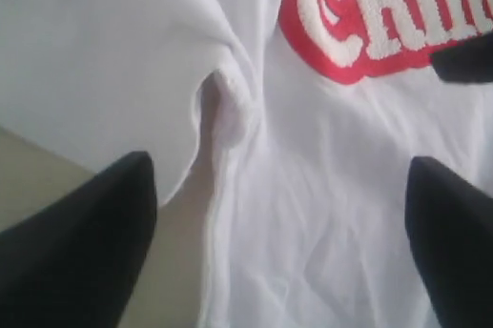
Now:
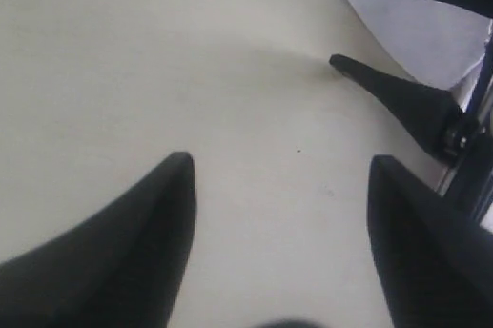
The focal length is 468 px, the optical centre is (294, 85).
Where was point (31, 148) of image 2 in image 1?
out of view
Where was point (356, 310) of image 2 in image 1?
out of view
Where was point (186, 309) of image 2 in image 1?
out of view
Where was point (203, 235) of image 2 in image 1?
out of view
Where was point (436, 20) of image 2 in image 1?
[158, 98]
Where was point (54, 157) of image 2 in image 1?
out of view
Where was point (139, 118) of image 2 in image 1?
out of view
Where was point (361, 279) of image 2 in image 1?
out of view
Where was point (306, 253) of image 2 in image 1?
out of view
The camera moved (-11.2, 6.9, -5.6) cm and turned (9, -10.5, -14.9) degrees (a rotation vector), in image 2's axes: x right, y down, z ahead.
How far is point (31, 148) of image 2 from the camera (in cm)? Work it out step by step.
Same point in image 1: out of view, so can't triangulate
Estimated depth ~ 18.7 cm
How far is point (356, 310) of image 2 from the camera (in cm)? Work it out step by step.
Same point in image 1: out of view, so can't triangulate
Estimated depth ~ 21.9 cm
